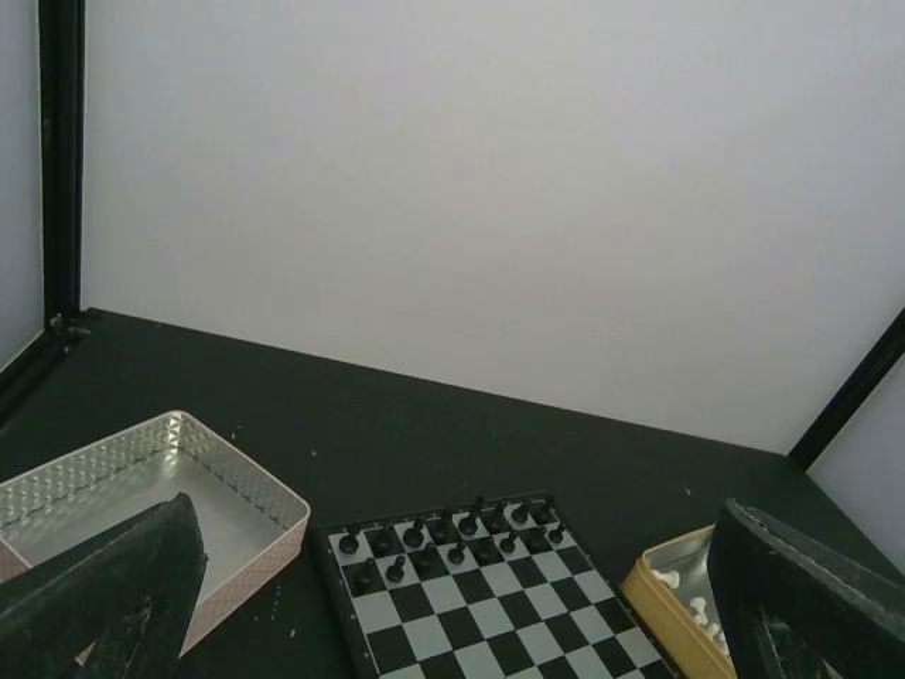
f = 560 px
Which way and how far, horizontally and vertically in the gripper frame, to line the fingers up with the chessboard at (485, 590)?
right by 2.2 centimetres and down by 34.0 centimetres
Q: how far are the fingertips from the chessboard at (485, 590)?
about 43.9 centimetres
